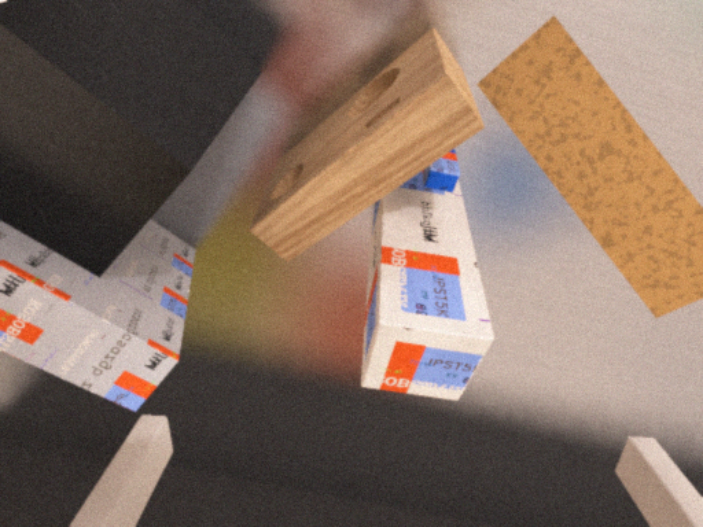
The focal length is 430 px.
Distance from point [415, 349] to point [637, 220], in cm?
13 cm.
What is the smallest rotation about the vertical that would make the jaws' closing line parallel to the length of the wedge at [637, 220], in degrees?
41°.
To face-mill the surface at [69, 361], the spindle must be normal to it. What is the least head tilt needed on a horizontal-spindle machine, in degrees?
61°.
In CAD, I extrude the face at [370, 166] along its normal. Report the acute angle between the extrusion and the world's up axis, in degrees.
0°.
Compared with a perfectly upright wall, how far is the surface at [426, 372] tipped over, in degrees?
90°.
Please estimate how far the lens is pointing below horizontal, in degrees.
49°.
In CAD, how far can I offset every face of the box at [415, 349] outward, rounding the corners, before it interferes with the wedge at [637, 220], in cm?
4 cm.
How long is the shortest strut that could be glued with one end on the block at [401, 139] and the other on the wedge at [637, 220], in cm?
1 cm.
